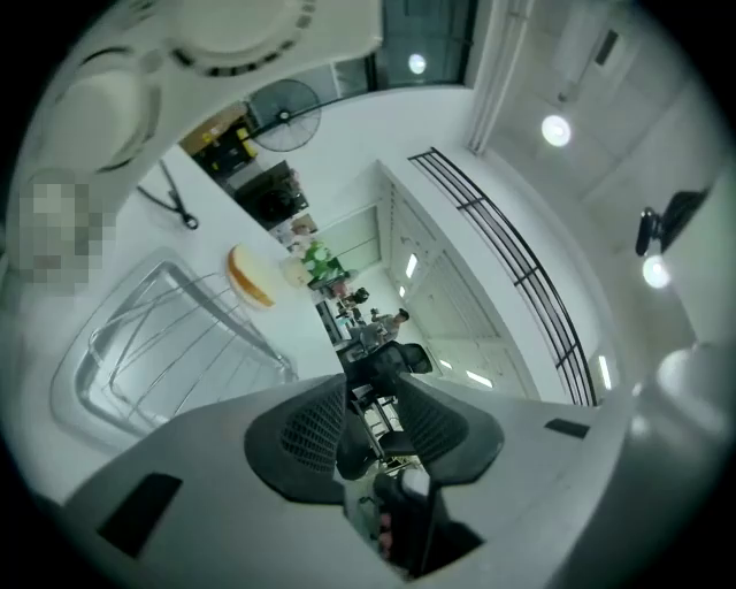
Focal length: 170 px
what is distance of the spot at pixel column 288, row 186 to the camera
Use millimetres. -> 1843 millimetres
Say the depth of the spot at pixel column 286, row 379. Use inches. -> 11.6 inches
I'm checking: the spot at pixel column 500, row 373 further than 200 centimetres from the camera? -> yes
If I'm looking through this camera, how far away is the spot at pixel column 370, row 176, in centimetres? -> 304.0 centimetres
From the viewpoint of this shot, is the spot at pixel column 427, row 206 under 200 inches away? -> yes
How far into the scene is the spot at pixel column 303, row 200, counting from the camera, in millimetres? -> 2084 millimetres
